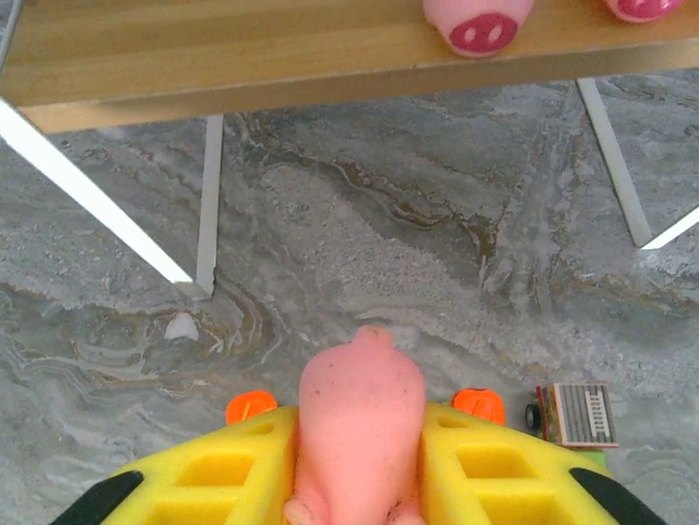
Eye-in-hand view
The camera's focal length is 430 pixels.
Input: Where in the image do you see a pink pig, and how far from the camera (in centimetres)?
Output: (360, 399), 7.5 centimetres
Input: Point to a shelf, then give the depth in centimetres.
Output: (218, 49), 13.1 centimetres
